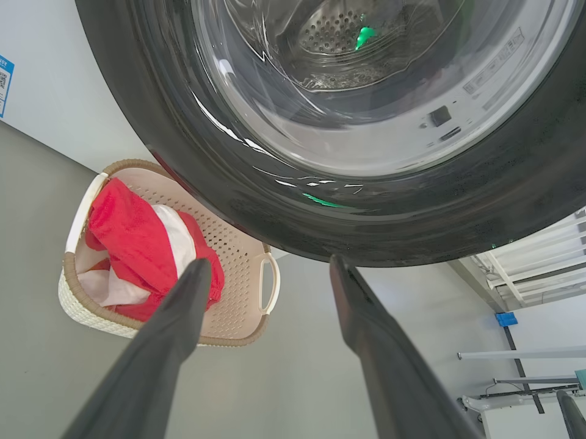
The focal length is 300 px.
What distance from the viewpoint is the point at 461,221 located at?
29.4 cm

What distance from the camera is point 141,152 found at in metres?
0.404

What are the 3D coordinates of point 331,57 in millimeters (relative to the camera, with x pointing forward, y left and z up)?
(320, -42, 176)

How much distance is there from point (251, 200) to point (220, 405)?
0.341 metres

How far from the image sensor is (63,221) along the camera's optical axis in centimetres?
39.1

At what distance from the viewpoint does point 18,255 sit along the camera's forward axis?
0.338 meters

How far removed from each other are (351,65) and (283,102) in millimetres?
86

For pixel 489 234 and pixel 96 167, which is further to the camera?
pixel 96 167

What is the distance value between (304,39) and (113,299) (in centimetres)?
36.5

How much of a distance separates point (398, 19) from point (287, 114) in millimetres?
148

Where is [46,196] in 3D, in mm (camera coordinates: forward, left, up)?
(387, 339, 31)

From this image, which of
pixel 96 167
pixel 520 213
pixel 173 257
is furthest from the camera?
pixel 96 167

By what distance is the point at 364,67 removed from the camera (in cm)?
32.6

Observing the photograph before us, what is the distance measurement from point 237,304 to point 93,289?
20.7 centimetres

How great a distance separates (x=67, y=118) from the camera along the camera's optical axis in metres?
0.362

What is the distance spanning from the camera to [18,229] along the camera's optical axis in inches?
13.69

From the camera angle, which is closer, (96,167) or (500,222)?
(500,222)

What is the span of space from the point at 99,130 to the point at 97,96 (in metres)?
0.055

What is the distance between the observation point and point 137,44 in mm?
249

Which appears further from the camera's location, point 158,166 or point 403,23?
point 158,166

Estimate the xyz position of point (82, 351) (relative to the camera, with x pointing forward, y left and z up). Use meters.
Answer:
(0.350, 0.258, -0.163)

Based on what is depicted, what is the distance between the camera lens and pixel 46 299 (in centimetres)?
34.3

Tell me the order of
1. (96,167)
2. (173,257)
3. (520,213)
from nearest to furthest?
1. (520,213)
2. (173,257)
3. (96,167)
